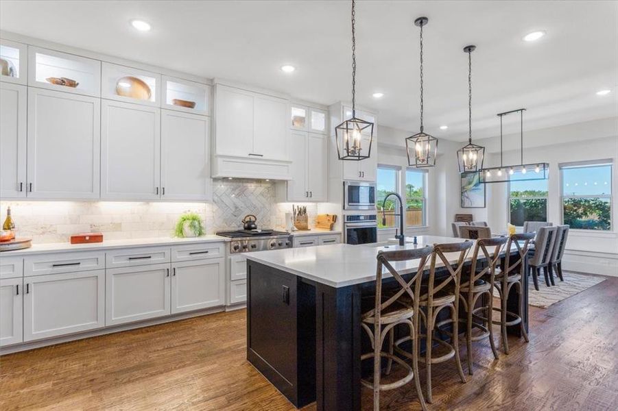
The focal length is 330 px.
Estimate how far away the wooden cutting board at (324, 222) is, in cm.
526.6
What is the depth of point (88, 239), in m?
3.463
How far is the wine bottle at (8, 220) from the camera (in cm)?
318.9
